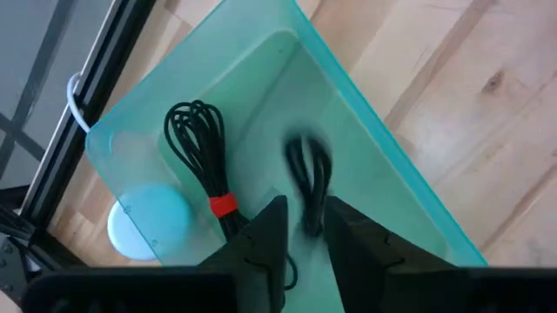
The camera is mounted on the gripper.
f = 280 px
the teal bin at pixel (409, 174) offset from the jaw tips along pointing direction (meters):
0.119
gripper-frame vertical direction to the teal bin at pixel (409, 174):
down
